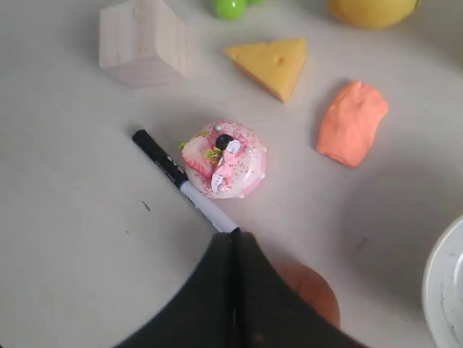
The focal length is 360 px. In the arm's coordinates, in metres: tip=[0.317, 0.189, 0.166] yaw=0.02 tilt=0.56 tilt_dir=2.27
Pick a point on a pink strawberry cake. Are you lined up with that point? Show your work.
Pink strawberry cake: pixel (226, 156)
Where the gripper would land: (313, 216)
Error right in the image ≈ -0.063 m
Error up in the image ≈ 0.048 m
Image right, in the arm's axes = (cos(yaw), sin(yaw)) = (cos(0.02), sin(0.02)) = (1.000, 0.020)
Image up, in the arm's axes = (-sin(yaw), cos(yaw)) = (-0.020, 1.000)
Move = error right × image right + error up × image up = -0.063 × (1.000, 0.020) + 0.048 × (-0.020, 1.000) = (-0.064, 0.047) m
Target = tip + move = (0.317, 0.189) + (-0.064, 0.047) = (0.253, 0.236) m
Length of the move = √((-0.064)² + 0.047²) = 0.079 m
Lined up (within 0.02 m)? 0.079 ≥ 0.02, so no
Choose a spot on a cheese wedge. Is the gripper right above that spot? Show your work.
Cheese wedge: pixel (273, 63)
Where the gripper would land: (313, 216)
Error right in the image ≈ -0.031 m
Error up in the image ≈ 0.132 m
Image right, in the arm's axes = (cos(yaw), sin(yaw)) = (cos(0.02), sin(0.02)) = (1.000, 0.020)
Image up, in the arm's axes = (-sin(yaw), cos(yaw)) = (-0.020, 1.000)
Move = error right × image right + error up × image up = -0.031 × (1.000, 0.020) + 0.132 × (-0.020, 1.000) = (-0.034, 0.131) m
Target = tip + move = (0.317, 0.189) + (-0.034, 0.131) = (0.283, 0.320) m
Length of the move = √((-0.034)² + 0.131²) = 0.135 m
Lined up (within 0.02 m)? 0.135 ≥ 0.02, so no
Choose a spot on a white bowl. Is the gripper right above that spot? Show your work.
White bowl: pixel (443, 282)
Where the gripper would land: (313, 216)
Error right in the image ≈ 0.089 m
Error up in the image ≈ -0.037 m
Image right, in the arm's axes = (cos(yaw), sin(yaw)) = (cos(0.02), sin(0.02)) = (1.000, 0.020)
Image up, in the arm's axes = (-sin(yaw), cos(yaw)) = (-0.020, 1.000)
Move = error right × image right + error up × image up = 0.089 × (1.000, 0.020) + (-0.037) × (-0.020, 1.000) = (0.090, -0.035) m
Target = tip + move = (0.317, 0.189) + (0.090, -0.035) = (0.407, 0.154) m
Length of the move = √(0.090² + (-0.035)²) = 0.097 m
Lined up (within 0.02 m)? 0.097 ≥ 0.02, so no
